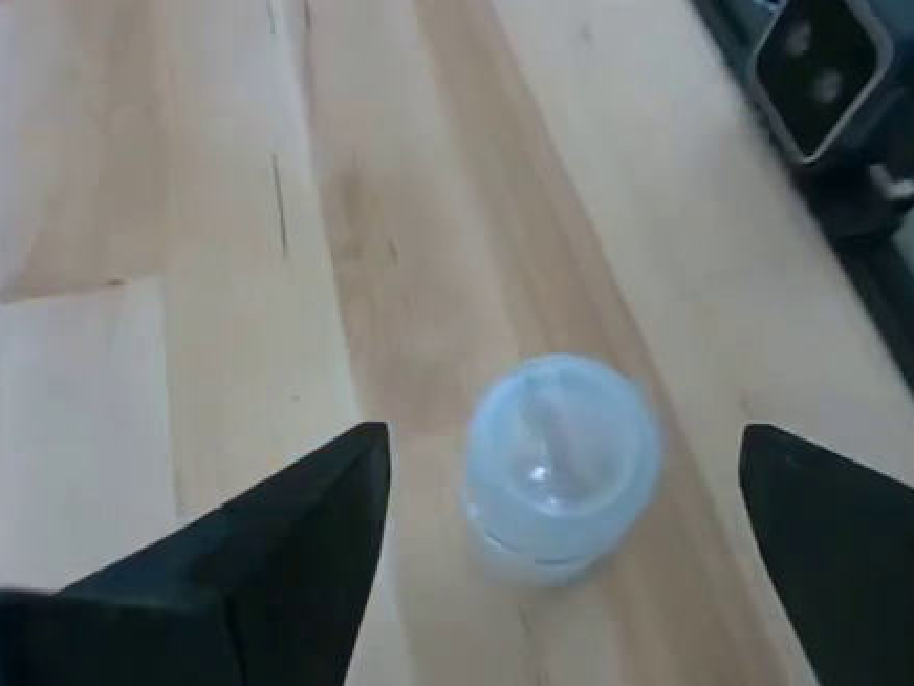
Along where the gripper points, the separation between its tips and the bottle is 8 millimeters.
